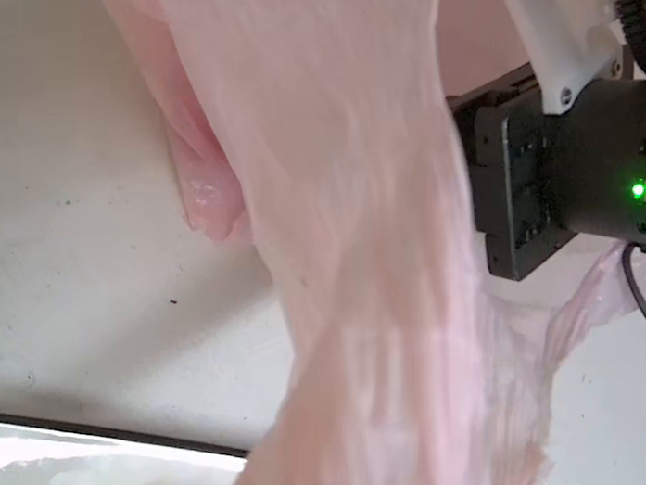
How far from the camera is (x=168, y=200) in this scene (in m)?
0.28

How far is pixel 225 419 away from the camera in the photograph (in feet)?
0.87

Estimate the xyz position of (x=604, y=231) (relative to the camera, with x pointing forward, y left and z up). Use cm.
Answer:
(19.3, -8.9, 0.3)

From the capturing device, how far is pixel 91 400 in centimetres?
24.7

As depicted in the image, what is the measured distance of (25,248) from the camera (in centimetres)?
25.4

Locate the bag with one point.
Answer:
(349,216)

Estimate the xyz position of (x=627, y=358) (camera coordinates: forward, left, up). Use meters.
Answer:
(0.370, -0.187, -0.067)

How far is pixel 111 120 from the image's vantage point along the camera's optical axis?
0.28m

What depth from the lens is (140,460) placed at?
0.24 m

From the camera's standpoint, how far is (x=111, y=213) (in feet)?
0.89

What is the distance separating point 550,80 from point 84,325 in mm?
193

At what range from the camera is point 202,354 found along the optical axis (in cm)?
26.8
